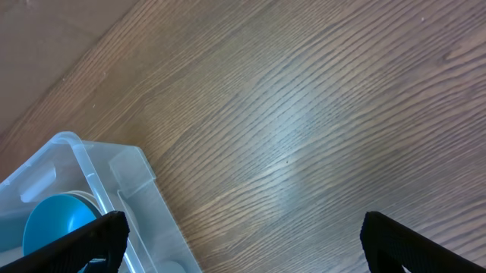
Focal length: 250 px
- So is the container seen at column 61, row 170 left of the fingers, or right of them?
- left
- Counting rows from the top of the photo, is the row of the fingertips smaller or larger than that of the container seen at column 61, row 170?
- larger
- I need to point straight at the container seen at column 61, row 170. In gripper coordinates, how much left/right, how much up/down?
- 0.274 m left and 0.131 m down
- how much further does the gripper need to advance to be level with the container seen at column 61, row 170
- 0.242 m
